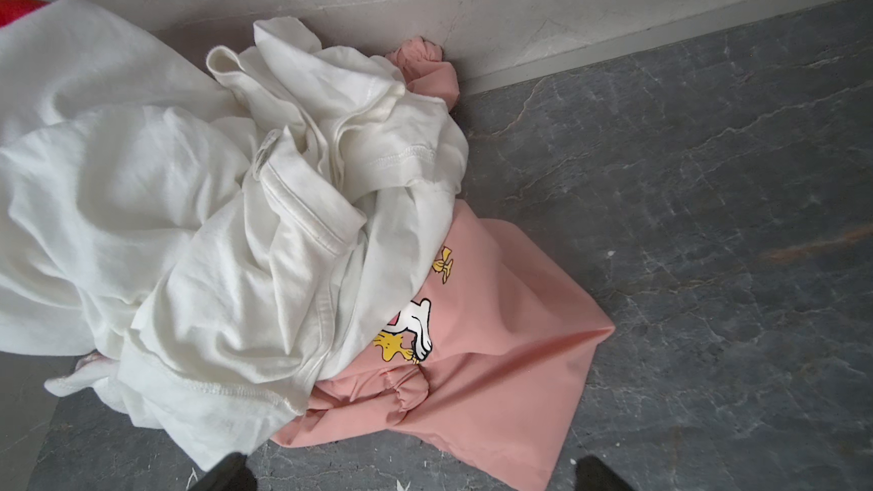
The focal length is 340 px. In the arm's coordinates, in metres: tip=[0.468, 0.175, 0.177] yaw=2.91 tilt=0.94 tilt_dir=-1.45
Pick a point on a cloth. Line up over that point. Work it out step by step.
Cloth: at (486, 394)
Spot straight below the gripper: (508, 442)
Gap right in the picture ≈ -0.010 m
Gap up in the picture ≈ 0.026 m
Picture right, in the arm's axes = (cos(yaw), sin(yaw)) = (cos(2.91), sin(2.91)) = (-0.973, 0.230)
Picture up, in the arm's axes = (-sin(yaw), cos(yaw)) = (-0.230, -0.973)
Move = gap right * picture right + gap up * picture up = -0.010 * (-0.973, 0.230) + 0.026 * (-0.230, -0.973) = (0.004, -0.028) m
Goal = tip + move = (0.468, 0.175) + (0.004, -0.028) = (0.472, 0.147) m
Length of the move = sqrt(0.004^2 + (-0.028)^2) = 0.028 m
Lined up already (within 0.02 m)? 0.028 >= 0.02, so no
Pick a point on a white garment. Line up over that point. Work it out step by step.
White garment: at (195, 234)
Spot straight below the gripper: (508, 442)
Gap right in the picture ≈ -0.157 m
Gap up in the picture ≈ 0.113 m
Picture right, in the arm's axes = (cos(yaw), sin(yaw)) = (cos(2.91), sin(2.91)) = (-0.973, 0.230)
Picture up, in the arm's axes = (-sin(yaw), cos(yaw)) = (-0.230, -0.973)
Move = gap right * picture right + gap up * picture up = -0.157 * (-0.973, 0.230) + 0.113 * (-0.230, -0.973) = (0.127, -0.146) m
Goal = tip + move = (0.468, 0.175) + (0.127, -0.146) = (0.595, 0.029) m
Length of the move = sqrt(0.127^2 + (-0.146)^2) = 0.194 m
Lined up already (within 0.02 m)? 0.194 >= 0.02, so no
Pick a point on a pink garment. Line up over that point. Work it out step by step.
Pink garment: at (428, 72)
Spot straight below the gripper: (508, 442)
Gap right in the picture ≈ -0.034 m
Gap up in the picture ≈ 0.286 m
Picture right, in the arm's axes = (cos(yaw), sin(yaw)) = (cos(2.91), sin(2.91)) = (-0.973, 0.230)
Picture up, in the arm's axes = (-sin(yaw), cos(yaw)) = (-0.230, -0.973)
Move = gap right * picture right + gap up * picture up = -0.034 * (-0.973, 0.230) + 0.286 * (-0.230, -0.973) = (-0.033, -0.286) m
Goal = tip + move = (0.468, 0.175) + (-0.033, -0.286) = (0.435, -0.111) m
Length of the move = sqrt((-0.033)^2 + (-0.286)^2) = 0.288 m
Lined up already (within 0.02 m)? 0.288 >= 0.02, so no
